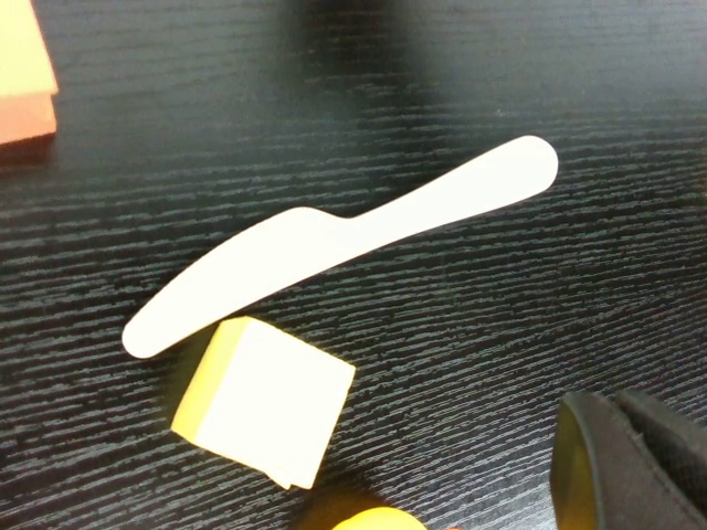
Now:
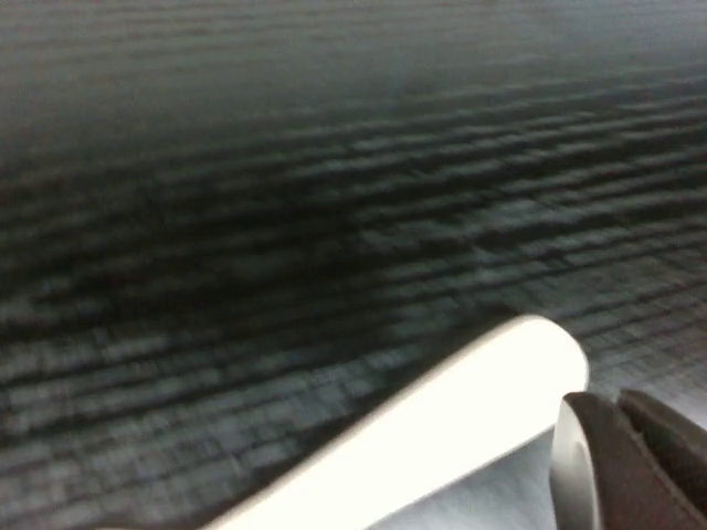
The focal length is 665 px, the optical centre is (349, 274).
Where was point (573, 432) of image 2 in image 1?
on the gripper
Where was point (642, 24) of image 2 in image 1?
out of view
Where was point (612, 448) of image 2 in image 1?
on the gripper
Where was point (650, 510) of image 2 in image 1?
on the gripper
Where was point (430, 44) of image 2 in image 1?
out of view
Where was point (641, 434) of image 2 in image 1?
on the gripper
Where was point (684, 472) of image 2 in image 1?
on the gripper
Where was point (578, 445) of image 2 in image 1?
on the gripper
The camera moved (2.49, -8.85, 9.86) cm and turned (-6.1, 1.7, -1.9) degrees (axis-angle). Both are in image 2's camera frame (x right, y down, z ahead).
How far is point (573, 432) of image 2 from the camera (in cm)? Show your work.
In image 1: it moves with the camera, so can't triangulate
Depth: about 10.2 cm
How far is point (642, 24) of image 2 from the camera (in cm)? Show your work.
In image 1: out of view, so can't triangulate
Depth: about 22.1 cm
